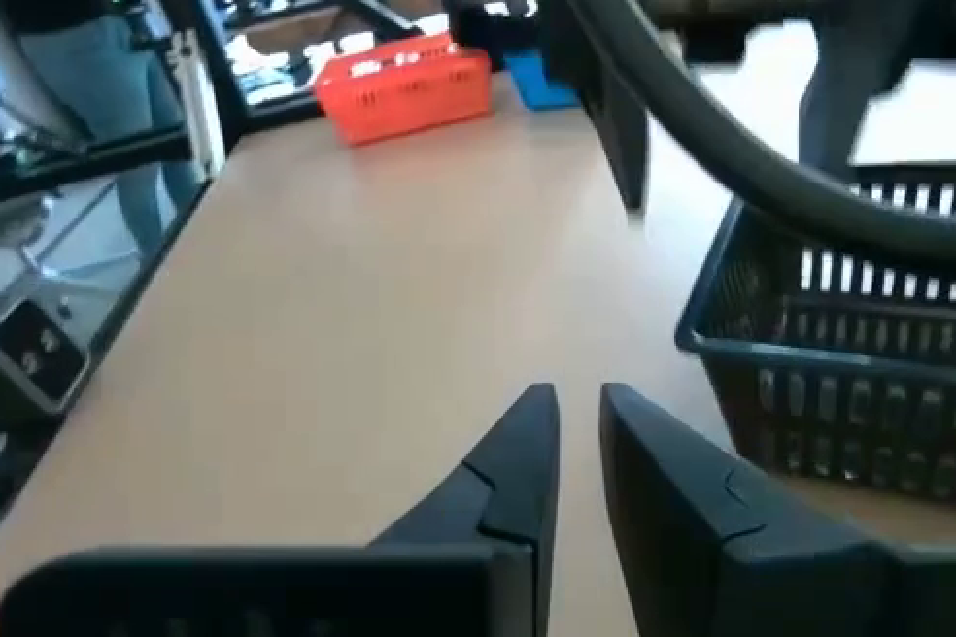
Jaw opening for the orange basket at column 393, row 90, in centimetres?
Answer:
It measures about 8.0 centimetres.
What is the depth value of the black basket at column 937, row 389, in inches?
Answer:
It's about 6.3 inches away.
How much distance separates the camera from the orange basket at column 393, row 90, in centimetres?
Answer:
53.3 centimetres from the camera.
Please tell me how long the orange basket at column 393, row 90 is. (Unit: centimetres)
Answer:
My estimate is 14.6 centimetres.
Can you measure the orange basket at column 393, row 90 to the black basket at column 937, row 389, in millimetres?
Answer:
That's roughly 482 millimetres.
